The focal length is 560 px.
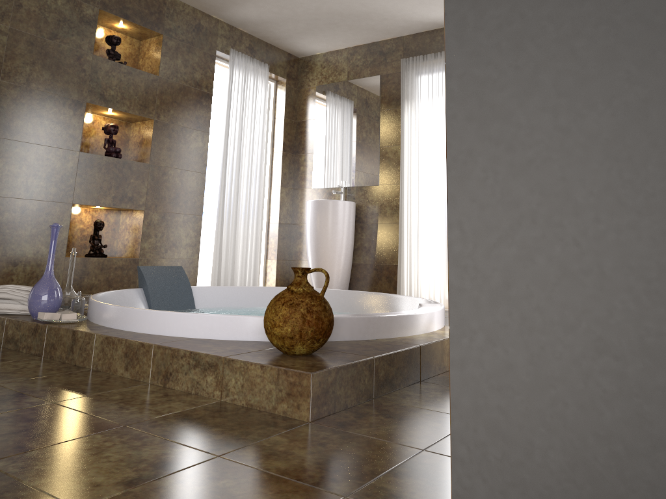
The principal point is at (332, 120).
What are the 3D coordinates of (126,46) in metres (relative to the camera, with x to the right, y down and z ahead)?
(-1.71, -0.61, 4.64)

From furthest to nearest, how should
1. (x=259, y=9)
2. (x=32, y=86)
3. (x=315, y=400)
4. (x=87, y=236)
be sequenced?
(x=259, y=9) → (x=87, y=236) → (x=32, y=86) → (x=315, y=400)

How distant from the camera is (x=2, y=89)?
352cm

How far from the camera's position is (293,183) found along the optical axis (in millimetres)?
5808

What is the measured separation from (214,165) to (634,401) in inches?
223

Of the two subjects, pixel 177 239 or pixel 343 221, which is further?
pixel 343 221

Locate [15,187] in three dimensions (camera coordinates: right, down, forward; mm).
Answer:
(-1990, 421, 3521)

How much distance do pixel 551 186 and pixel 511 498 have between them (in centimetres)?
36

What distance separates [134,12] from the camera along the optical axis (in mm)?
4405

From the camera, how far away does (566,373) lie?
633mm

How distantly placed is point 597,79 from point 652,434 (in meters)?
0.39

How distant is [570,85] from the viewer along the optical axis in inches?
27.4

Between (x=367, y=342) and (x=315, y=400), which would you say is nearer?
(x=315, y=400)

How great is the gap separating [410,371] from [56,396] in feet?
3.74

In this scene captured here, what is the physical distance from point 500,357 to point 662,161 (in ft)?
0.97

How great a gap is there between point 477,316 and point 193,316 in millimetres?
1616

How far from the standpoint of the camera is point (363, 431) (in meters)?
1.44

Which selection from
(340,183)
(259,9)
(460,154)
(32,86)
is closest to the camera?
(460,154)

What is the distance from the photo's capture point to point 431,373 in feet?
6.94

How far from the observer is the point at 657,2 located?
2.16ft

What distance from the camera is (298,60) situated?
20.0ft

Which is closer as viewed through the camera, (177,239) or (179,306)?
(179,306)

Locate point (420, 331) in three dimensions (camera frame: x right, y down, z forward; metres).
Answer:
(0.37, 0.88, 2.36)
